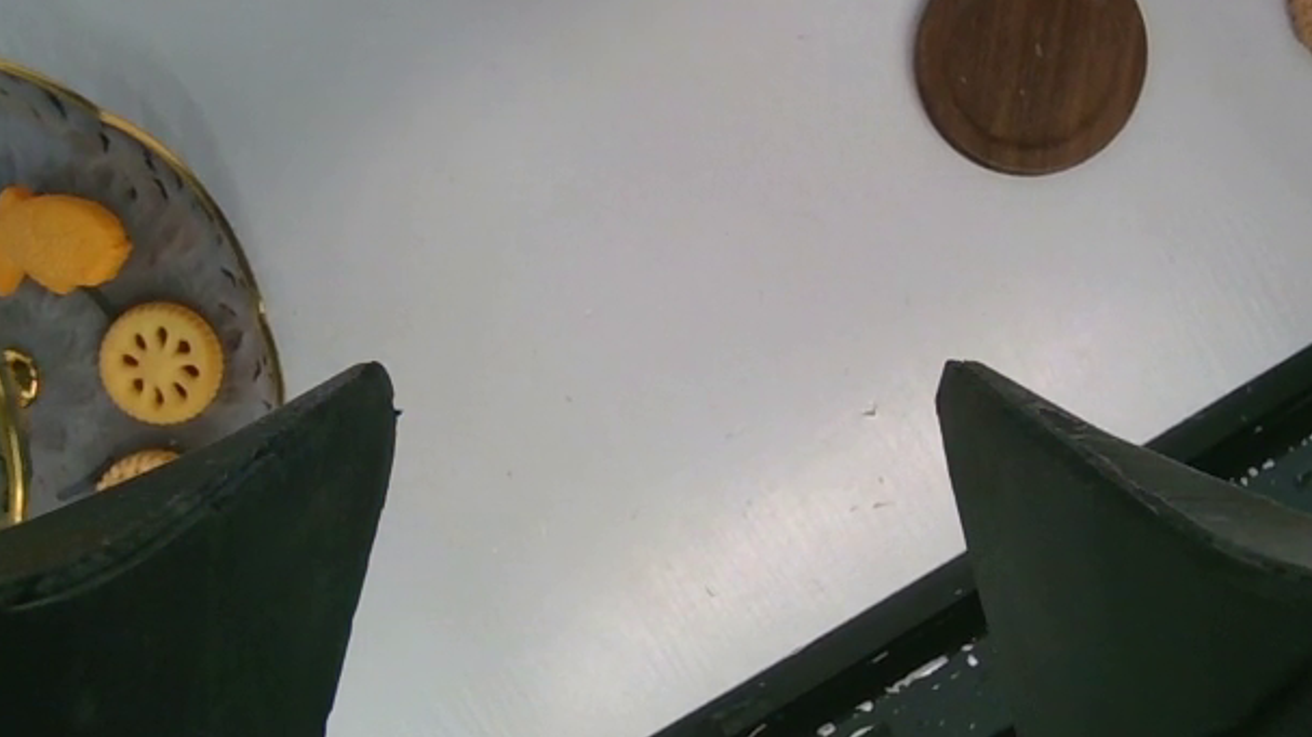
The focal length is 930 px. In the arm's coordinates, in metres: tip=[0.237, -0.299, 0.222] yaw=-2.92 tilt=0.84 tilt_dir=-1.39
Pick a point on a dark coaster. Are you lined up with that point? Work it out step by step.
Dark coaster: pixel (1032, 44)
Where the gripper would land if lowered vertically: (644, 296)
Gap right in the image ≈ 0.148 m
Gap up in the image ≈ 0.096 m
Image right, in the arm's axes = (cos(yaw), sin(yaw)) = (cos(-2.92), sin(-2.92)) = (-0.976, -0.220)
Image up, in the arm's axes = (-sin(yaw), cos(yaw)) = (0.220, -0.976)
Move = gap right · image right + gap up · image up = 0.148 · (-0.976, -0.220) + 0.096 · (0.220, -0.976) = (-0.123, -0.126) m
New position = tip + move = (0.237, -0.299) + (-0.123, -0.126) = (0.114, -0.425) m
Distance to move = √((-0.123)² + (-0.126)²) = 0.176 m
Lined up (within 0.02 m)? 0.176 ≥ 0.02, so no
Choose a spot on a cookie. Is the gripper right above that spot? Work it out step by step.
Cookie: pixel (158, 351)
Where the gripper would land if lowered vertically: (644, 296)
Gap right in the image ≈ -0.181 m
Gap up in the image ≈ -0.019 m
Image right, in the arm's axes = (cos(yaw), sin(yaw)) = (cos(-2.92), sin(-2.92)) = (-0.976, -0.220)
Image up, in the arm's axes = (-sin(yaw), cos(yaw)) = (0.220, -0.976)
Move = gap right · image right + gap up · image up = -0.181 · (-0.976, -0.220) + (-0.019) · (0.220, -0.976) = (0.172, 0.058) m
New position = tip + move = (0.237, -0.299) + (0.172, 0.058) = (0.409, -0.241) m
Distance to move = √(0.172² + 0.058²) = 0.182 m
Lined up (within 0.02 m)? 0.182 ≥ 0.02, so no
